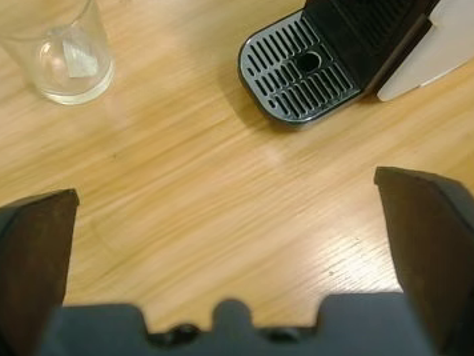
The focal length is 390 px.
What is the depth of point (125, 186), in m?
0.301
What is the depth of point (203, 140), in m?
0.312
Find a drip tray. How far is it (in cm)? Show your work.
Location: (293, 74)
Opposite edges: (261, 30), (323, 114)
Span in pixels = sqrt((323 - 261)**2 + (114 - 30)**2) = 104 px
Physical span ~ 8.1 cm
Depth = focal length * physical span / span in pixels = 390 * 8.1 / 104 = 30.4 cm
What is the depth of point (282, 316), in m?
0.287
